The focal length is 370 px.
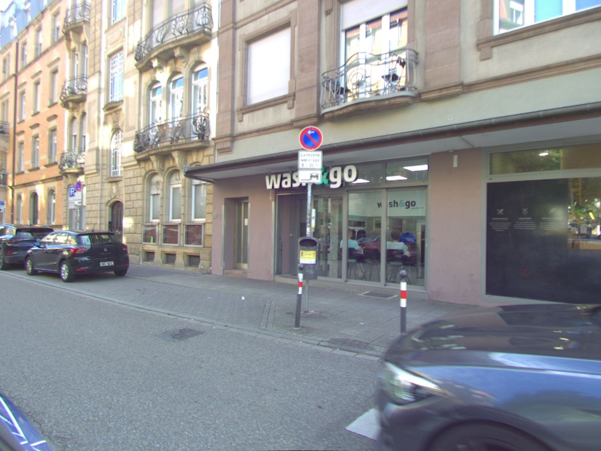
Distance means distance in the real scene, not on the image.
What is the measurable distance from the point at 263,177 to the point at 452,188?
5.31 meters

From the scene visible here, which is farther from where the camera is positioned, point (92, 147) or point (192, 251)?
point (92, 147)

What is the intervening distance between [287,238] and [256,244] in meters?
0.90

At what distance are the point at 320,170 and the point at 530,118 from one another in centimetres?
338

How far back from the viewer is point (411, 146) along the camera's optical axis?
23.7 feet

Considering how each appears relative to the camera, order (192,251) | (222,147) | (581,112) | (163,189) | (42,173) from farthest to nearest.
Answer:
1. (42,173)
2. (163,189)
3. (192,251)
4. (222,147)
5. (581,112)

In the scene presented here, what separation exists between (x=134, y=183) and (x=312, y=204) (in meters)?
8.17

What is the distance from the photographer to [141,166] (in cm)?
1520

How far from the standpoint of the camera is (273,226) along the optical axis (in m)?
10.4

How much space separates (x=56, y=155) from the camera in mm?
22262

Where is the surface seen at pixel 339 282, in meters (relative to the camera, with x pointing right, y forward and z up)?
(0.95, 8.99, -1.34)

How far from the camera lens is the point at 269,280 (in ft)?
34.3

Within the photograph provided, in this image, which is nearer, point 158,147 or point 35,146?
point 158,147

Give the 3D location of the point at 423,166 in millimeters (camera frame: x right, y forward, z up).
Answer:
(2954, 8948, 1381)

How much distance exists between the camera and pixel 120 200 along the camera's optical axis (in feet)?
54.8

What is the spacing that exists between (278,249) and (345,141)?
4038 mm

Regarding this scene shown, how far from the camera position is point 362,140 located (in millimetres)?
7322

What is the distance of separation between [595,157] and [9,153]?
32.4 meters

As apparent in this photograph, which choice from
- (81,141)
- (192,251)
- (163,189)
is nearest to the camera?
(192,251)

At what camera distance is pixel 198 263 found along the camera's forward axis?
13.0 m

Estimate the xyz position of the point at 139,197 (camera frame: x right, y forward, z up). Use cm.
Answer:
(-654, 1529, 111)

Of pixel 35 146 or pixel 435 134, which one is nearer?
pixel 435 134

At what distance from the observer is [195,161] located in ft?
42.6
